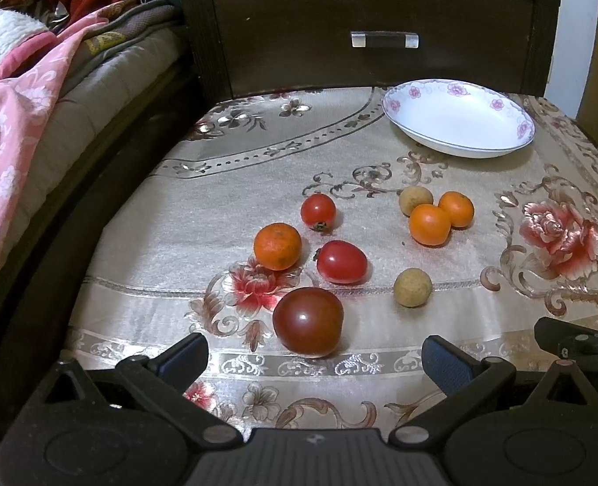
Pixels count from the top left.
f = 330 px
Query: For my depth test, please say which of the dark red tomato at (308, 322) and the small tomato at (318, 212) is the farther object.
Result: The small tomato.
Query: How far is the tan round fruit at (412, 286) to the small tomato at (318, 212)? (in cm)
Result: 9.2 cm.
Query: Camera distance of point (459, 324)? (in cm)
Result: 19.1 cm.
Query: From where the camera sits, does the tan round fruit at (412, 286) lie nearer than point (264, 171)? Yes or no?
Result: Yes.
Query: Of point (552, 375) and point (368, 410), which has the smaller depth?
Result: Point (552, 375).
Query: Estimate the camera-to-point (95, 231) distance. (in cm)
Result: 25.2 cm.
